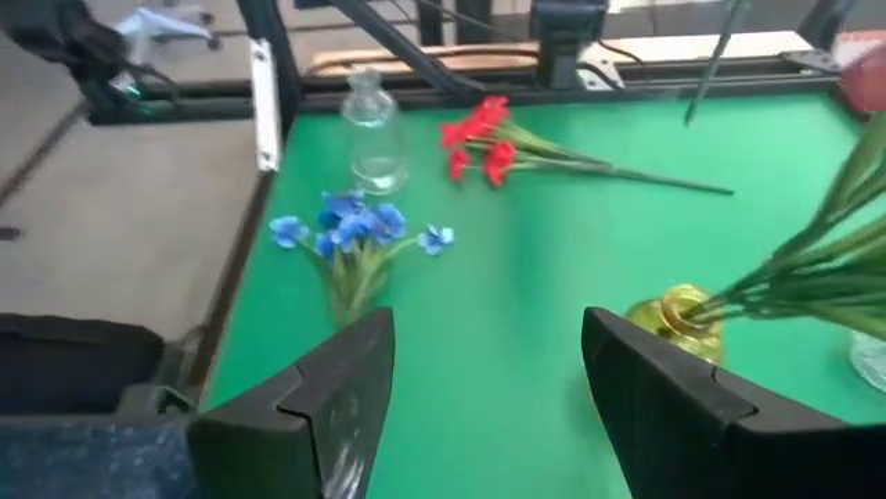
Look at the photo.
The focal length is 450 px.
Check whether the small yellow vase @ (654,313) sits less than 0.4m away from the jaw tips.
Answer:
Yes
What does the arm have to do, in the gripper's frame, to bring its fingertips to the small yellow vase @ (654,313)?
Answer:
0.113m right, 0.074m down and 0.145m forward
